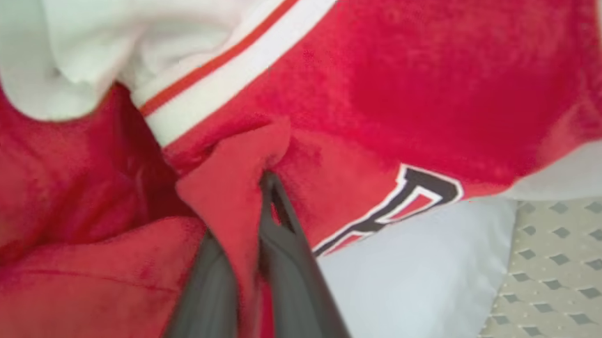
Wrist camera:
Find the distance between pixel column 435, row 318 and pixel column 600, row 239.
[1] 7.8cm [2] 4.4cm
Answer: 1
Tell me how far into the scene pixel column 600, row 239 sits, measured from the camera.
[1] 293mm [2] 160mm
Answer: 2
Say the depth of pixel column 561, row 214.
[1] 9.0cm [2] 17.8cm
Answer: 2
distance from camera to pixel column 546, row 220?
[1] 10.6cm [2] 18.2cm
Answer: 2
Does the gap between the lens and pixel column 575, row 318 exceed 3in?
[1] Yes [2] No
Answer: 1
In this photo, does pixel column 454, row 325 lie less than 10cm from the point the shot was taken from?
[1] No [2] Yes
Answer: 1
